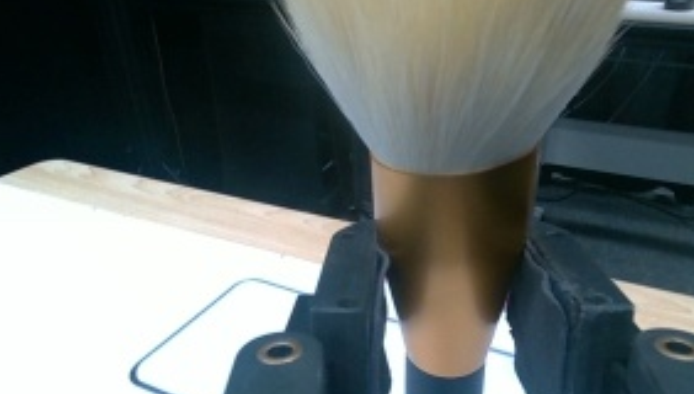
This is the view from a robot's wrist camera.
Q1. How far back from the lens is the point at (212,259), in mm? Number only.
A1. 421

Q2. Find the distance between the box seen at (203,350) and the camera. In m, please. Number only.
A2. 0.329

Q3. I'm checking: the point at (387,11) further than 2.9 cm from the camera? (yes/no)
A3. Yes.

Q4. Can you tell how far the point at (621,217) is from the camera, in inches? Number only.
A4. 72.3

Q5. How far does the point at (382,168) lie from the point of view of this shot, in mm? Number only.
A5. 88

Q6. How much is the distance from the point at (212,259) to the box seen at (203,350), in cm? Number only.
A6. 10.3

